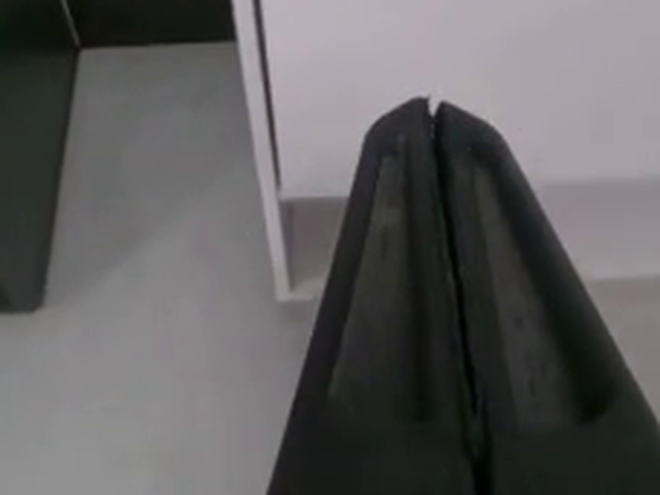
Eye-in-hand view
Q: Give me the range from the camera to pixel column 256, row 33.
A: 35.2 cm.
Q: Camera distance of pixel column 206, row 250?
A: 55.7 cm.
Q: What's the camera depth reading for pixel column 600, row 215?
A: 54.0 cm.
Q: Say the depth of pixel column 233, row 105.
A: 62.1 cm.
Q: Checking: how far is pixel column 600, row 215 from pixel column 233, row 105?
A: 24.5 cm.
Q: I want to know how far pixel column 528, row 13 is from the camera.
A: 35.0 cm.
